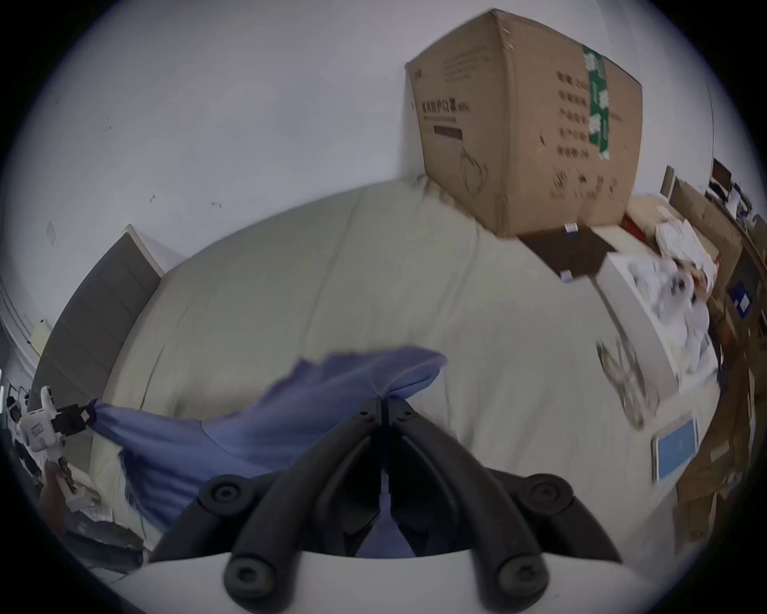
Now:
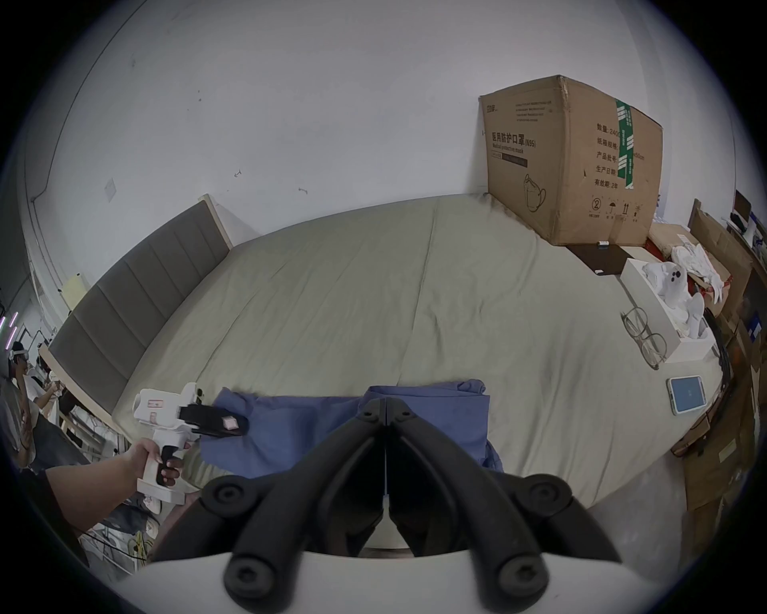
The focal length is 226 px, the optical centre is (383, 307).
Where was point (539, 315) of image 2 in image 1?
[467, 371]
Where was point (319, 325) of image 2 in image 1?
[206, 393]
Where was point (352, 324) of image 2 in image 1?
[232, 394]
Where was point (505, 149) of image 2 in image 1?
[436, 120]
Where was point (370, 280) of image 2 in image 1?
[258, 325]
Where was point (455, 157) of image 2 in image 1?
[381, 138]
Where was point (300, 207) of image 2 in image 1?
[218, 222]
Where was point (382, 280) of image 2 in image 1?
[269, 324]
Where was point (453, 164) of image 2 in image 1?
[379, 146]
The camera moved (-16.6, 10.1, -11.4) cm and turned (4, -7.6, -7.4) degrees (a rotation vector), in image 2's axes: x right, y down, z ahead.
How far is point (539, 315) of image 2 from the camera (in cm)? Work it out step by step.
Same point in image 1: (467, 371)
Lens distortion: too large to triangulate
Depth by eye ~ 36.5 cm
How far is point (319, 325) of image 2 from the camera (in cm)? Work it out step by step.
Same point in image 1: (206, 393)
Lens distortion: too large to triangulate
Depth by eye ~ 46.0 cm
